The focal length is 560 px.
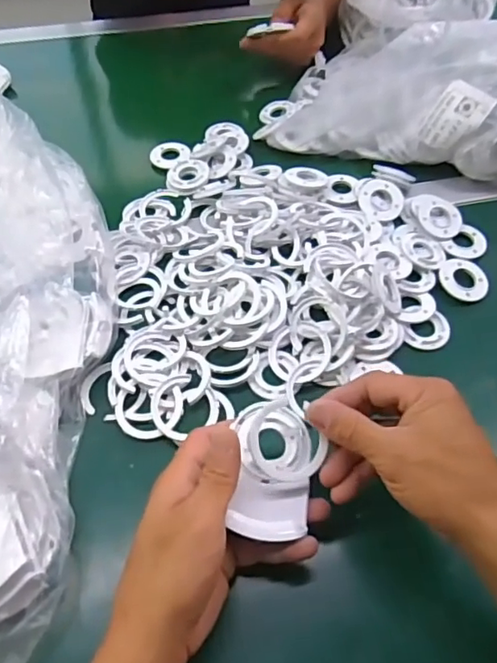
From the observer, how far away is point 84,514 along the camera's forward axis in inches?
15.74

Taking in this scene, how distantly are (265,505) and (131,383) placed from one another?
0.145 metres

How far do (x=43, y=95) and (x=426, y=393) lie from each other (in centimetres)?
80.1

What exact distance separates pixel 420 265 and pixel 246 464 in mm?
253

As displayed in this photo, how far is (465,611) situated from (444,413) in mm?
141

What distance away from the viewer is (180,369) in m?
0.447

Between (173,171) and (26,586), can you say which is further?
(173,171)

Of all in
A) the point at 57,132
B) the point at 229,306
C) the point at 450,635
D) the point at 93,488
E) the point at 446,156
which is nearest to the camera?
the point at 450,635

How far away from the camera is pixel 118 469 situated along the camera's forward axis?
412 millimetres

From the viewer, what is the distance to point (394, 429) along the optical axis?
0.322 metres

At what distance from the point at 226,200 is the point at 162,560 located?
1.154 ft

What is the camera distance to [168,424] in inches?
16.55

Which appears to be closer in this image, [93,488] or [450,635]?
[450,635]

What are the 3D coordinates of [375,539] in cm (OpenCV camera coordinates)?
(9.2, 15.0, 40.9)

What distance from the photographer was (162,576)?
11.67 inches

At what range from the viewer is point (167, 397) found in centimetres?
43.4

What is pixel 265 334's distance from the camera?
1.485 ft

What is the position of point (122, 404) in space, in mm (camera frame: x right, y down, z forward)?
(-96, 55, 429)

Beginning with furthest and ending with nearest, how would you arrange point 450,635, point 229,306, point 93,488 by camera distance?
point 229,306
point 93,488
point 450,635

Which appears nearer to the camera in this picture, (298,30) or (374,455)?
(374,455)

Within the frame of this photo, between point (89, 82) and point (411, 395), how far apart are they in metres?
0.798

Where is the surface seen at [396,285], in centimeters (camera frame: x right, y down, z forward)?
(13.0, -4.1, 48.5)

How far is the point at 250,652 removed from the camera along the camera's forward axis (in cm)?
35.6
